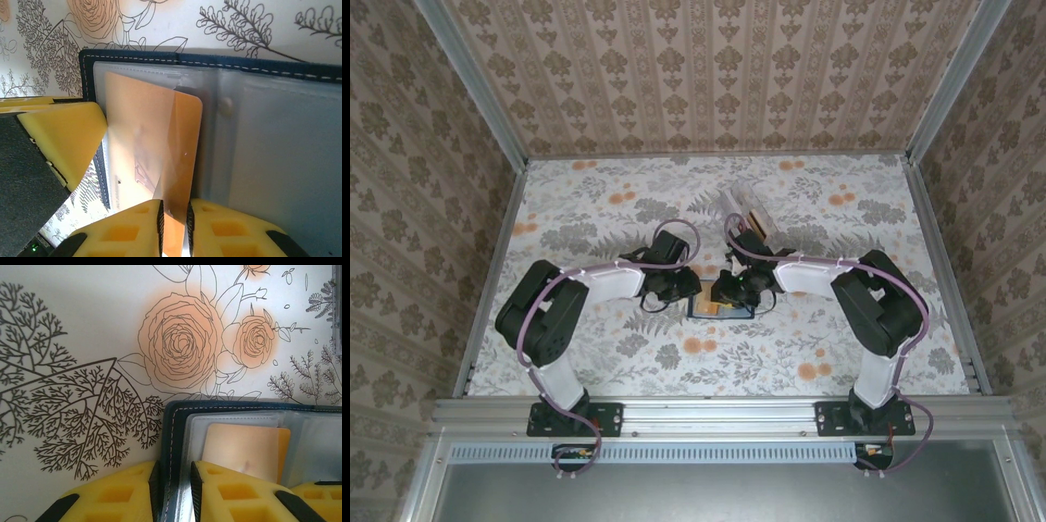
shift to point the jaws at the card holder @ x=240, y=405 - Right by 3.2 cm; up by 2.1 cm.
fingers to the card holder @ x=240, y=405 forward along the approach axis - 2.1 cm.
